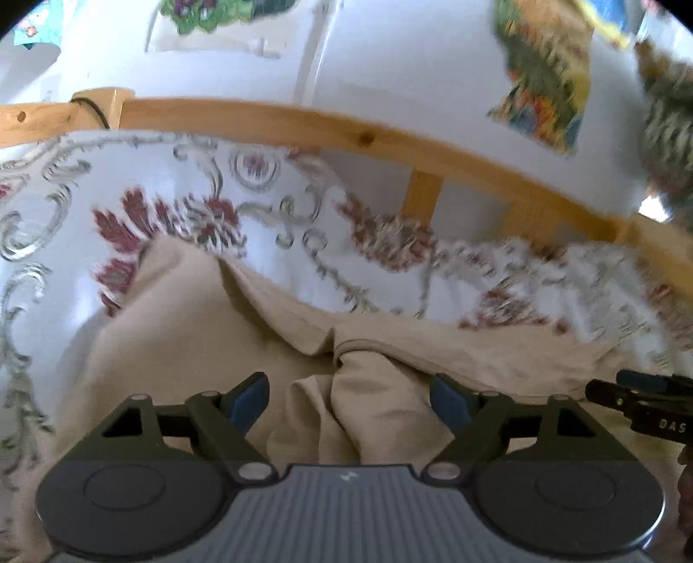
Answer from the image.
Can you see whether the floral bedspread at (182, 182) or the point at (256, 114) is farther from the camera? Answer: The point at (256, 114).
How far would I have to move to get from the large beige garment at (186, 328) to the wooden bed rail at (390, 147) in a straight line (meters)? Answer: About 0.379 m.
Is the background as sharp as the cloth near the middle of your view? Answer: No, it's blurrier
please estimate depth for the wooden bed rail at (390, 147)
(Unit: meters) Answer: About 0.425 m.
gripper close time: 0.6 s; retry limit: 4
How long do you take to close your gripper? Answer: Closing my gripper takes 0.6 s.
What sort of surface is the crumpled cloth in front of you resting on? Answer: A pale, floral-patterned fabric
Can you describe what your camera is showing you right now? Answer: A crumpled beige piece of cloth lies on a pale fabric with red flowers and grey scrolls, with my black gripper in the foreground. Behind it runs a wooden rail, and colourful pictures or cloths hang against a whitish background. Part of another dark gripper or tool reaches in from the right.
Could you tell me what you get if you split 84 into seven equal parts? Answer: Each part would be 12.
